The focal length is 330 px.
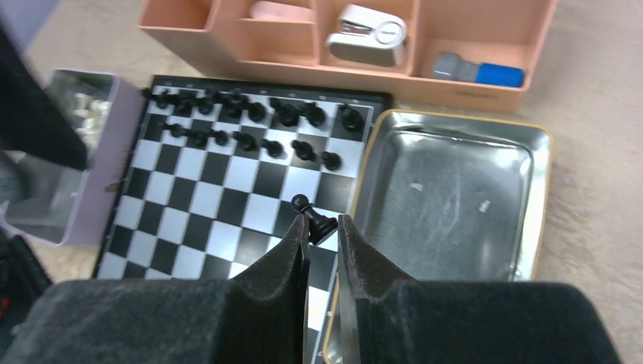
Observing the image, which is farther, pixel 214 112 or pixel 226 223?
pixel 214 112

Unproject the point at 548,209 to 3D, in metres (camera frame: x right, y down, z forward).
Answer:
(0.164, 0.017, 0.243)

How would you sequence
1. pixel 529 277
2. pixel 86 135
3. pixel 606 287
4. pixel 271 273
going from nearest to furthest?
pixel 271 273 → pixel 529 277 → pixel 606 287 → pixel 86 135

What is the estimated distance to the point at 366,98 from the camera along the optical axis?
0.288 m

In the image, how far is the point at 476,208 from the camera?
10.04 inches

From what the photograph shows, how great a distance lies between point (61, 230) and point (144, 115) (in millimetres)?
173

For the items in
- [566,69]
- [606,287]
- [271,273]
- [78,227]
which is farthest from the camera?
[78,227]

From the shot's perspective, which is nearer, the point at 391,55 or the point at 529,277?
the point at 529,277

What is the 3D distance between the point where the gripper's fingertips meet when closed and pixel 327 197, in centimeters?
13.2

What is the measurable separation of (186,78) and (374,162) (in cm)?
23.4

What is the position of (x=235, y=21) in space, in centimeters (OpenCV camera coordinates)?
(-8.1, -14.6, 28.9)

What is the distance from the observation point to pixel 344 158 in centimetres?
28.3

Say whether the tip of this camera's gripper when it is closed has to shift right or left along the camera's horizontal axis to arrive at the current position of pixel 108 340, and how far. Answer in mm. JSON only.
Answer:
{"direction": "left", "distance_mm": 19}

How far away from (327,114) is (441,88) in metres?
0.098

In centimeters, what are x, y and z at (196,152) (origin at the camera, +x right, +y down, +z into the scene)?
(-13.5, -3.5, 33.6)

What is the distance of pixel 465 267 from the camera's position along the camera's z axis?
0.250 metres

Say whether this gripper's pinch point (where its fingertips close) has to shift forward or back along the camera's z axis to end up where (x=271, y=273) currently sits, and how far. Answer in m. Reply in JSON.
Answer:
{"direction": "back", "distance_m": 0.068}

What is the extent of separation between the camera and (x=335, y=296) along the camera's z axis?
0.863 feet

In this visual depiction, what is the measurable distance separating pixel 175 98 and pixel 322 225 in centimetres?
28.8

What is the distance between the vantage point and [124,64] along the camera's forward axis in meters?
0.421

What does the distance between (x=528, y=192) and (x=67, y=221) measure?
489 millimetres

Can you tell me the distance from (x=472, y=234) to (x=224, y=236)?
215 mm

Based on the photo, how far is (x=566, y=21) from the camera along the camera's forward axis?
263 mm

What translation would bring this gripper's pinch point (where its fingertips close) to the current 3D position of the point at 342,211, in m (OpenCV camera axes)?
(0.014, 0.005, 0.126)

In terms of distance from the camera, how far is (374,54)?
0.261 meters

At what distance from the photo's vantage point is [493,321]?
0.031 meters

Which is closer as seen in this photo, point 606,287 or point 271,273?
point 271,273
